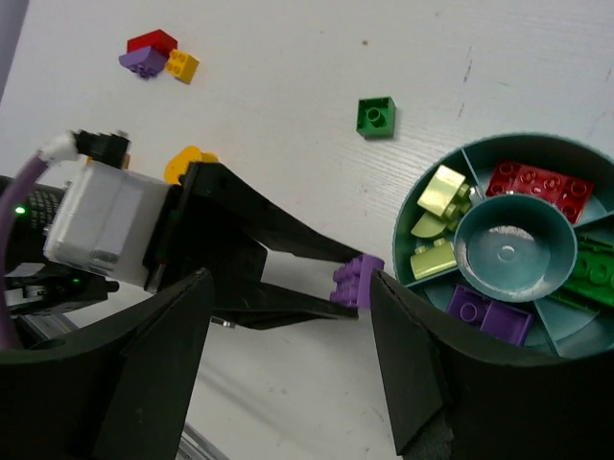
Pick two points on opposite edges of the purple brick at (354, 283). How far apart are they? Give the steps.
Physical span ≈ 3.3 cm
Endpoints: (349, 305), (362, 254)
Apparent span = √((362 - 349)² + (305 - 254)²) = 53 px
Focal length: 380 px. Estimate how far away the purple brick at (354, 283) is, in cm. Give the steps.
Distance = focal length × physical span / apparent span = 380 × 3.3 / 53 = 23.7 cm
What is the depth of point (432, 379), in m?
0.08
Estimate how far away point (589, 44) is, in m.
0.30
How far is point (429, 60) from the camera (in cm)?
36.0
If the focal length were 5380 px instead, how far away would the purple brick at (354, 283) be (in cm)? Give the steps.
Distance = focal length × physical span / apparent span = 5380 × 3.3 / 53 = 335.0 cm
